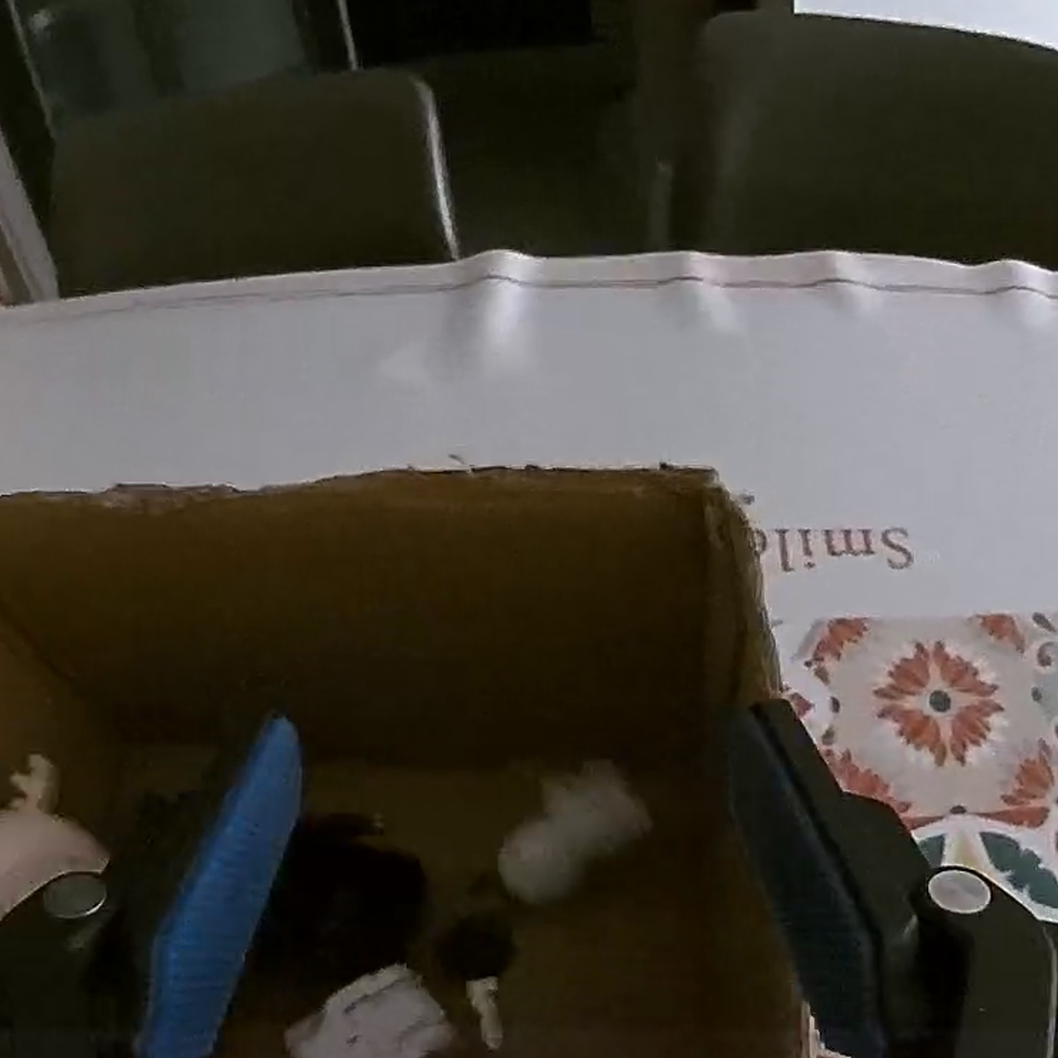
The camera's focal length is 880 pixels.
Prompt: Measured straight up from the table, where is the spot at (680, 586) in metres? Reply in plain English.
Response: Its height is 0.118m.

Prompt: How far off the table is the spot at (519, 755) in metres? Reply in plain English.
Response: Its height is 0.029m.

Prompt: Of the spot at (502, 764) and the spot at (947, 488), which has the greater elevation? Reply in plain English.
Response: The spot at (502, 764) is higher.

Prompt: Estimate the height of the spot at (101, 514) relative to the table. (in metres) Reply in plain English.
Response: Its height is 0.150m.

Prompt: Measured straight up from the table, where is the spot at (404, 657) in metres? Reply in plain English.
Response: Its height is 0.088m.

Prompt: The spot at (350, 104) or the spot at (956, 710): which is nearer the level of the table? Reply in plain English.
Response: The spot at (956, 710) is lower.

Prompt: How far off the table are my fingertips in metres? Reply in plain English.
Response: The tips are 0.179m up.

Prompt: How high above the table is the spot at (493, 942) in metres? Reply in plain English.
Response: Its height is 0.015m.

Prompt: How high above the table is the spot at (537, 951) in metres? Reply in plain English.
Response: It's 0.015m up.

